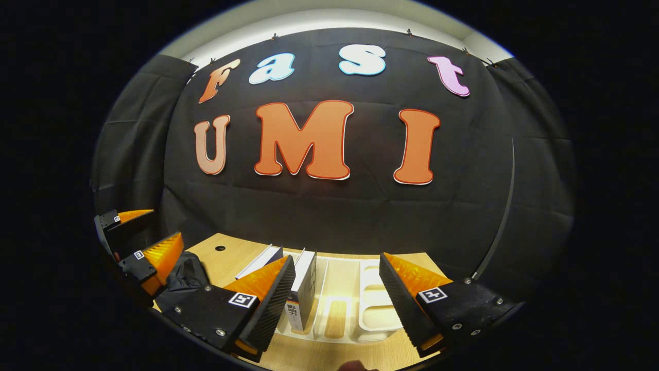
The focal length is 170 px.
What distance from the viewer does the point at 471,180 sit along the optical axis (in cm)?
47.4

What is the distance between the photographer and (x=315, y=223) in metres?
0.635

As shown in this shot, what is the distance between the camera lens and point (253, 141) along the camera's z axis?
1.848 ft

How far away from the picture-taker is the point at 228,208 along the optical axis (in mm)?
684

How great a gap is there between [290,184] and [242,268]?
42.0 cm

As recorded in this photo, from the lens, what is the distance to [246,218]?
26.98 inches

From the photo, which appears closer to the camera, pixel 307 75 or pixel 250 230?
pixel 307 75

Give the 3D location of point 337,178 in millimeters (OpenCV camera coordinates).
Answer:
(18, -48, 551)

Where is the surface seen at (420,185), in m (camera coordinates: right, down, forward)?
(0.302, -0.022, 0.515)

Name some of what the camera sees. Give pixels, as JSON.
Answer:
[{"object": "book", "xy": [304, 288]}]

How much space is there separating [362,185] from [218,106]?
0.756 meters

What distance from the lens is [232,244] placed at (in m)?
0.682

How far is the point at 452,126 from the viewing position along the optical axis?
42.5cm

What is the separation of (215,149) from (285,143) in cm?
37.5

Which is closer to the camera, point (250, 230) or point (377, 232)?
point (377, 232)

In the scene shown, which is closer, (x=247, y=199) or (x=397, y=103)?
(x=397, y=103)

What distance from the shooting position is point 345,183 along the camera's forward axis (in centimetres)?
55.7

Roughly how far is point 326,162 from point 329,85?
0.311 meters
